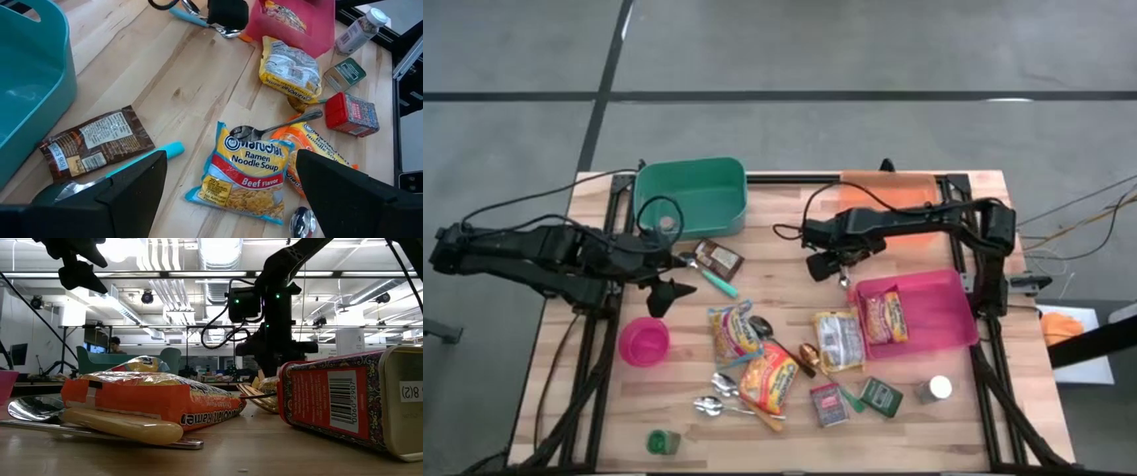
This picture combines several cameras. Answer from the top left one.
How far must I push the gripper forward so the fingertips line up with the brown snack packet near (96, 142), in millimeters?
Still 154 mm.
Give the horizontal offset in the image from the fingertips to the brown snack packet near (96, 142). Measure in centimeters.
Roughly 16.4 cm left for the brown snack packet near (96, 142).
